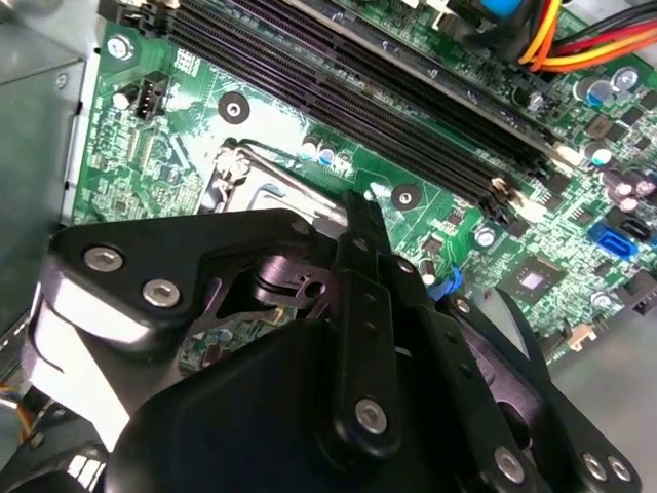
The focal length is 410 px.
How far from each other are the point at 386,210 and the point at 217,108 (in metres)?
0.078

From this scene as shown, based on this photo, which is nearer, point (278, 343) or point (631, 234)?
point (278, 343)

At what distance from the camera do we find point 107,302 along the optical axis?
65 millimetres

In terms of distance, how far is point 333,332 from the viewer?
83mm

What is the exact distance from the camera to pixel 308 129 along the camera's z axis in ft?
0.503

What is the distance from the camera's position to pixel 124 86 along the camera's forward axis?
0.479 ft

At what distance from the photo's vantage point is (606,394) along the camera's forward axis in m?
0.201

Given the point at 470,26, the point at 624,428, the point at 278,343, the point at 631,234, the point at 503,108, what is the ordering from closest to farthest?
the point at 278,343 < the point at 470,26 < the point at 503,108 < the point at 631,234 < the point at 624,428

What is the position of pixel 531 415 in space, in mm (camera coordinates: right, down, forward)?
(49, 41, 96)

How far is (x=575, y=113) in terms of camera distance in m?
0.142

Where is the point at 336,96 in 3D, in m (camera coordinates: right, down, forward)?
(0.003, -0.051, 0.140)

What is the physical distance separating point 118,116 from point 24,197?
4.9 cm

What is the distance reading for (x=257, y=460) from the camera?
56 millimetres

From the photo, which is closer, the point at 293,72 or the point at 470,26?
the point at 470,26

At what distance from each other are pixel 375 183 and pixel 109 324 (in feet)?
0.387

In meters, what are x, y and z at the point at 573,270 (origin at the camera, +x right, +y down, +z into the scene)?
(0.109, 0.012, 0.178)

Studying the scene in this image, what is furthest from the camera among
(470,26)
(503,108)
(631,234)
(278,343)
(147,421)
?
(631,234)

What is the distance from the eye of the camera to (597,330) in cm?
19.4

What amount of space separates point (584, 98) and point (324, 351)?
12.7 centimetres

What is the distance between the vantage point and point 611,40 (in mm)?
96

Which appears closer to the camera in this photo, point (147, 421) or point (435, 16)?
point (147, 421)

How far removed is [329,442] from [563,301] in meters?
0.167

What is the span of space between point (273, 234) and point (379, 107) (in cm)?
6.6
